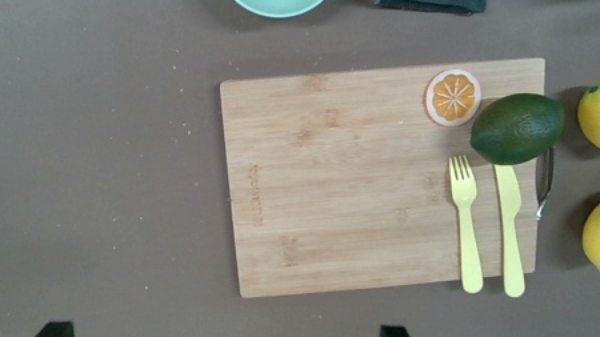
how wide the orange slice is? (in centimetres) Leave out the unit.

5.6

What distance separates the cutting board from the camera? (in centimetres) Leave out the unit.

54.9

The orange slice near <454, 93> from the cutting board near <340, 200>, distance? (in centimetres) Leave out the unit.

15.9

